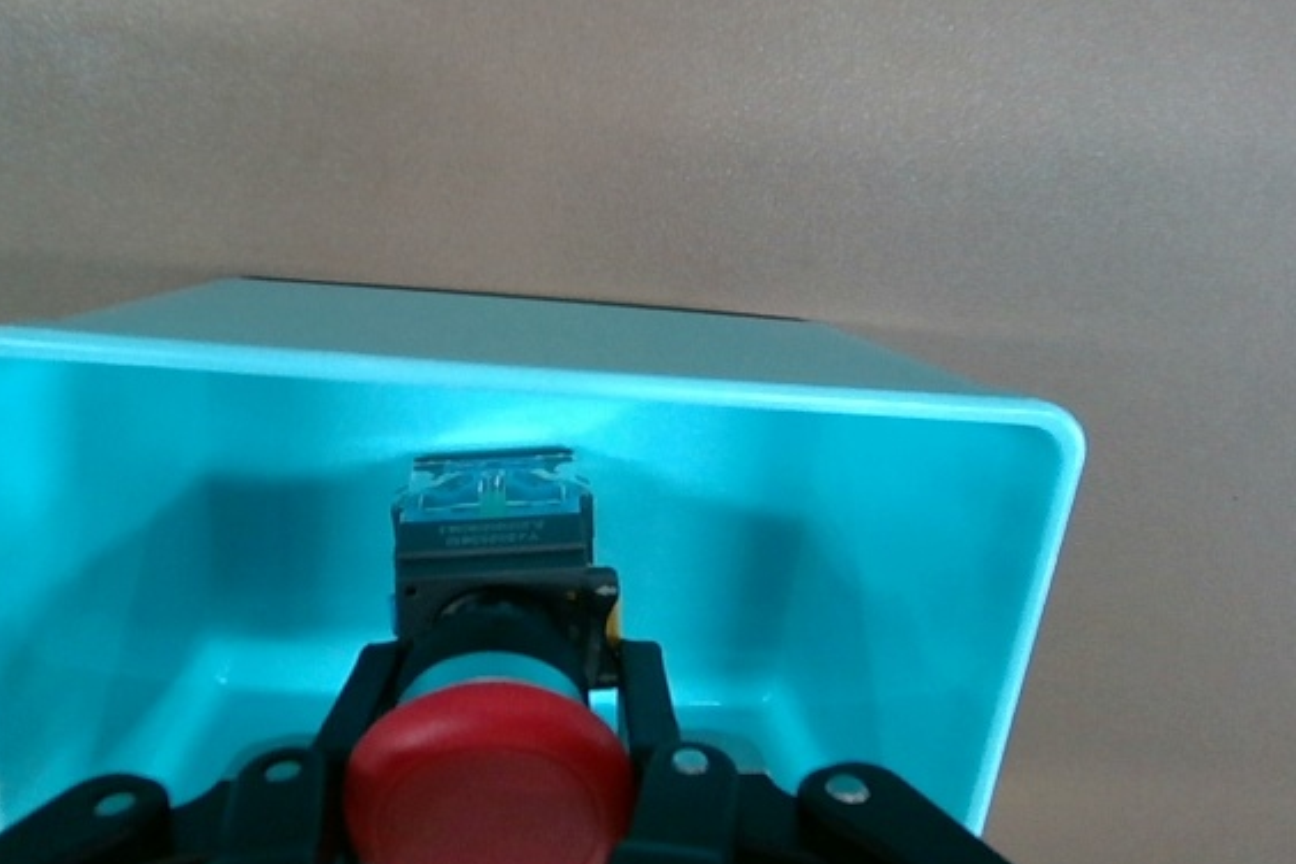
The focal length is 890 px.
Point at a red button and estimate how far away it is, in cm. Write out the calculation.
Position in the image: (486, 789)
Edges: (345, 790), (633, 790)
Size in the image = 633 − 345 = 288 px
Physical size ≈ 3.6 cm
Distance = focal length × physical size / size in the image = 890 × 3.6 / 288 = 11.1 cm
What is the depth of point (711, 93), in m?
0.169
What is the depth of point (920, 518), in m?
0.149
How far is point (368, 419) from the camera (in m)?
0.181
